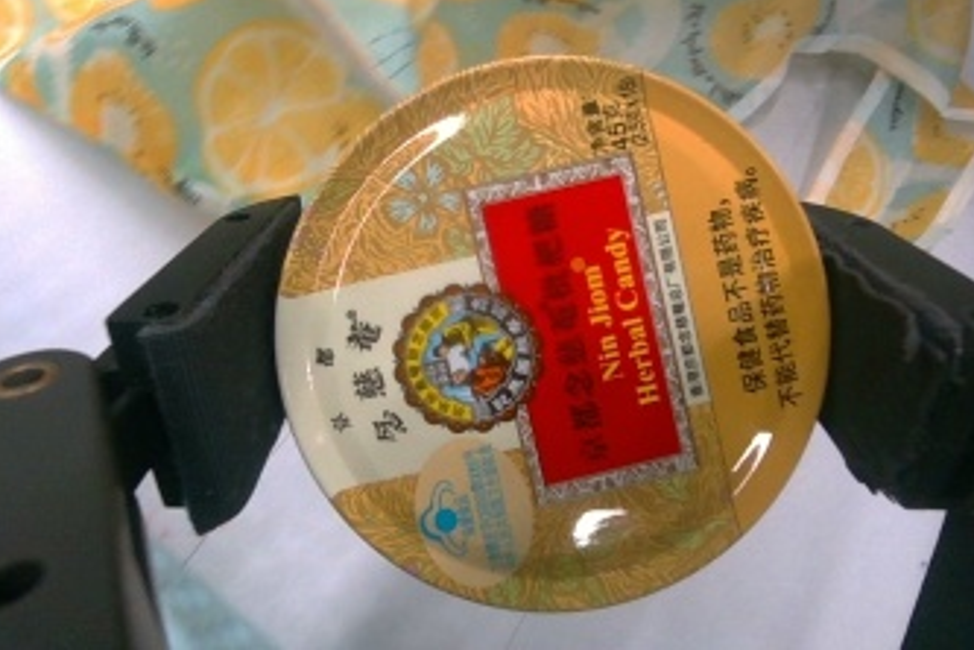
**Question:** Any idea how wide the round yellow candy tin at pixel (554, 303) is?
**Answer:** It's about 6.2 cm across.

